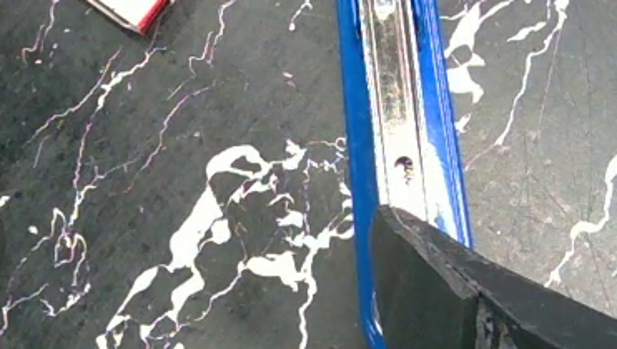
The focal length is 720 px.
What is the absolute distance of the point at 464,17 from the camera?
0.247 meters

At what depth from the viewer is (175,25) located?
0.867ft

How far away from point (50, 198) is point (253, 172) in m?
0.079

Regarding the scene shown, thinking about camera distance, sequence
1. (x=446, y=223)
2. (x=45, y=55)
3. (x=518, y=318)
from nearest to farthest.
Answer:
(x=518, y=318) < (x=446, y=223) < (x=45, y=55)

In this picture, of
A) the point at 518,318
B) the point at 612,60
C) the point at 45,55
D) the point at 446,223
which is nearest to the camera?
the point at 518,318

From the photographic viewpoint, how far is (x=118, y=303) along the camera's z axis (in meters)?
0.254

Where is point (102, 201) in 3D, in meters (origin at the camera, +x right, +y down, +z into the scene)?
(-0.076, 0.010, 0.260)

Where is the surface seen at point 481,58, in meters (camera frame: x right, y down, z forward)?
(0.056, -0.038, 0.244)

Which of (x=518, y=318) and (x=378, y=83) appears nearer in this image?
(x=518, y=318)

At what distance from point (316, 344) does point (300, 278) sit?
0.022m

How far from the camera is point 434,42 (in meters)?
0.235

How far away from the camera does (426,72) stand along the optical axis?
0.225 m

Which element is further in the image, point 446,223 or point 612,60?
point 612,60

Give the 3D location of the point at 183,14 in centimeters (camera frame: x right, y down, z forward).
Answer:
(-4.7, -6.0, 26.4)

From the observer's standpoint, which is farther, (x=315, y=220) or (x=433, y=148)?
(x=315, y=220)

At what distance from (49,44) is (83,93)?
0.088 ft

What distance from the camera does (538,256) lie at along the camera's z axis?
9.21 inches

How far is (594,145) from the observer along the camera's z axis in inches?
9.26

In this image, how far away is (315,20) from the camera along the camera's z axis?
0.838 ft

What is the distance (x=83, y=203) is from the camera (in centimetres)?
26.1

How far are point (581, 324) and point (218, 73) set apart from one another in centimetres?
19.0

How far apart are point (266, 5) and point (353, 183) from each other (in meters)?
0.072

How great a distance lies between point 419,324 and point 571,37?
0.153 meters
